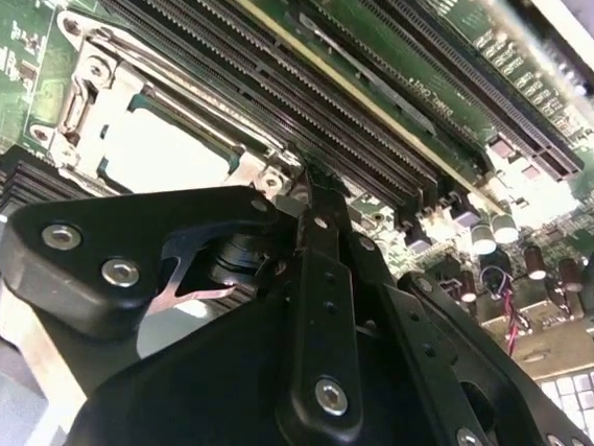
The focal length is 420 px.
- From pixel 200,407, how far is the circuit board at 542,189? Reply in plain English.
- About 13.6 centimeters apart.
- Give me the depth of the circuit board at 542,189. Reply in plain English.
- About 14.4 centimeters from the camera.
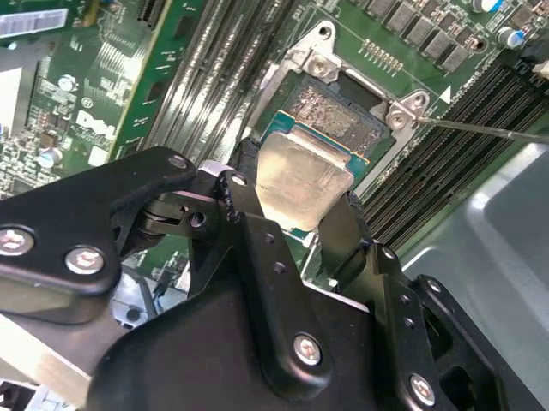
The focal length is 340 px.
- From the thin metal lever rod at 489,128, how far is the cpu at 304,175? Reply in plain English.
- About 9.7 centimeters apart.
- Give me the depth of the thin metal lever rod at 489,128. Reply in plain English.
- About 16.4 centimeters from the camera.
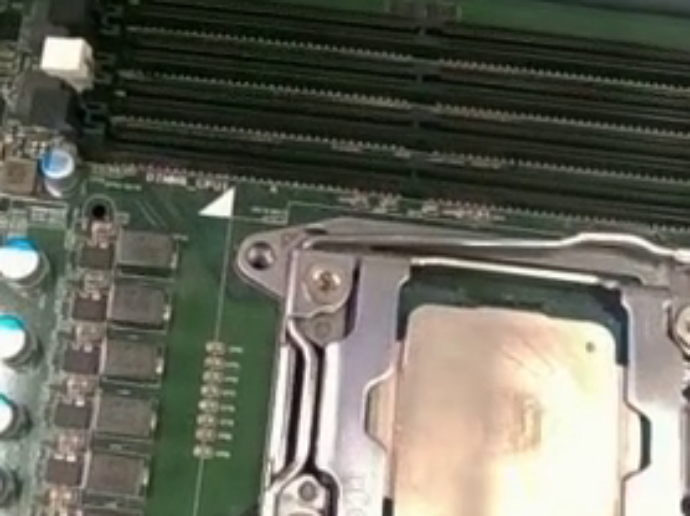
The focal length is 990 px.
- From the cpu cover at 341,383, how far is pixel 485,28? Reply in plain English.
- About 7.8 centimeters apart.
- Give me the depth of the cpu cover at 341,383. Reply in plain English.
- About 17.9 centimeters from the camera.
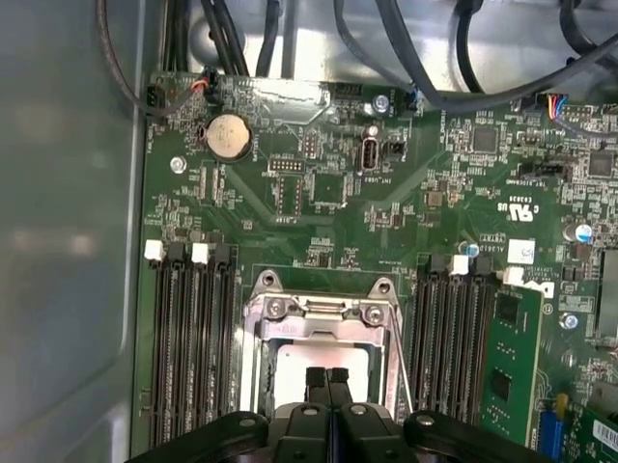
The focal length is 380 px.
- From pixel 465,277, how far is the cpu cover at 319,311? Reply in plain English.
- About 7.1 centimeters apart.
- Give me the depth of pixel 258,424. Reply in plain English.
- About 10.5 centimeters from the camera.
